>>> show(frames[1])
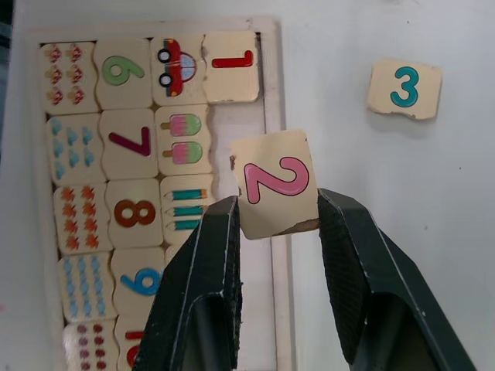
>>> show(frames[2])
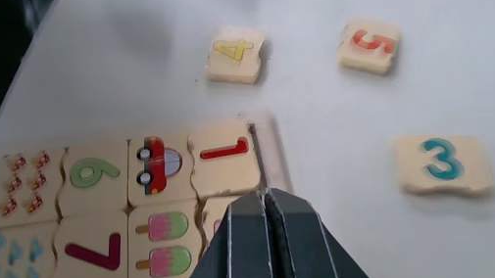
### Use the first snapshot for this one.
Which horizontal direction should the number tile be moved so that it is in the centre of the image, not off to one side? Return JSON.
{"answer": "left"}

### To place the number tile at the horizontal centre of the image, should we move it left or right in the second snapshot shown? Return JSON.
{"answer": "left"}

